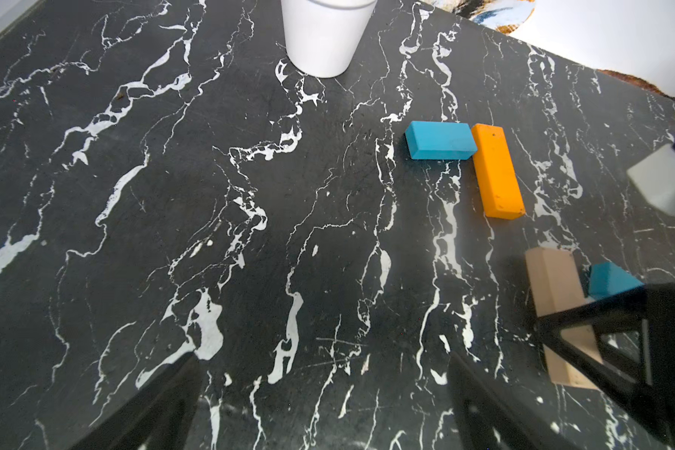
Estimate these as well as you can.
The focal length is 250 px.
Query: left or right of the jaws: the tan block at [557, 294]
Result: Right for the tan block at [557, 294].
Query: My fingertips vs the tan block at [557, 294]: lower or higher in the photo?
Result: The fingertips are lower in the photo.
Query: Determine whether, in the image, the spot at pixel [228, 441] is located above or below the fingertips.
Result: In the image, the spot at pixel [228, 441] is below the fingertips.
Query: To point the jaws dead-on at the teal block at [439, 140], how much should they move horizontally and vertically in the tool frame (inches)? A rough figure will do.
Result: Move the gripper 4 inches right and 2 inches up.
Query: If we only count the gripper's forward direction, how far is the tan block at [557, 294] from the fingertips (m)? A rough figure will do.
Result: 0.08 metres.
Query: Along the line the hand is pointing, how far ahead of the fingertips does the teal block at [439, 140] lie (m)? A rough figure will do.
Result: 0.17 metres.
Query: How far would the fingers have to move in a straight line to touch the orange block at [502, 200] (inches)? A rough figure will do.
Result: It's 8 inches.
